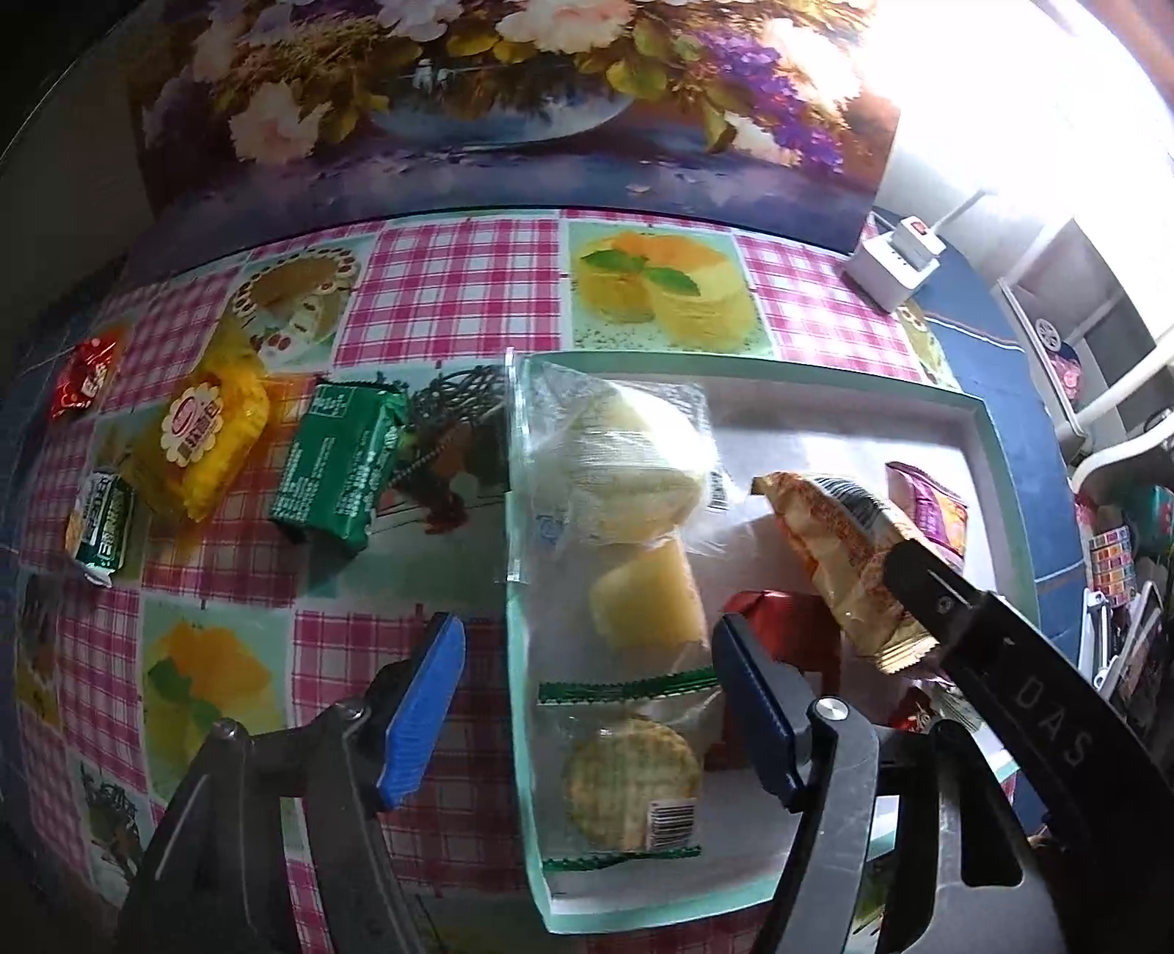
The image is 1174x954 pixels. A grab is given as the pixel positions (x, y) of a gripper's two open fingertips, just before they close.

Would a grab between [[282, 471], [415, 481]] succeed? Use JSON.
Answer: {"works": true}

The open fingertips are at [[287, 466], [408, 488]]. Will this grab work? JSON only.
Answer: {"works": true}

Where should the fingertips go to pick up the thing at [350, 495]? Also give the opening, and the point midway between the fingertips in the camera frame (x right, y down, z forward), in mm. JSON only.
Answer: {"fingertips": [[357, 568], [415, 390]], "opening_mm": 87, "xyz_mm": [-87, -13, 183]}

